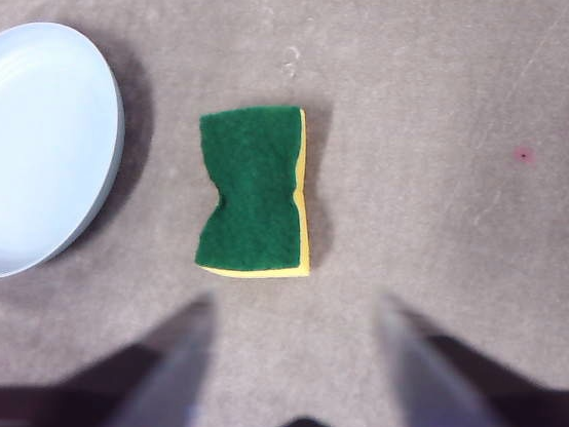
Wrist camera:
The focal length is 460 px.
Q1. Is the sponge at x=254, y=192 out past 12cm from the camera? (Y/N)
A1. Y

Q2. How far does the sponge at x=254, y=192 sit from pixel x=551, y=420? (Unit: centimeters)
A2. I get 22.3cm.

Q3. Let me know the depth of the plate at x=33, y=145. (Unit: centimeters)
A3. 37.8cm from the camera.

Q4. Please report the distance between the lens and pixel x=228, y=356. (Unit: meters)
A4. Estimated at 0.297m.

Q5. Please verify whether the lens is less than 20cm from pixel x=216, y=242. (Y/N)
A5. N

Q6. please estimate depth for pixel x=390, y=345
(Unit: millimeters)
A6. Looks like 117mm.

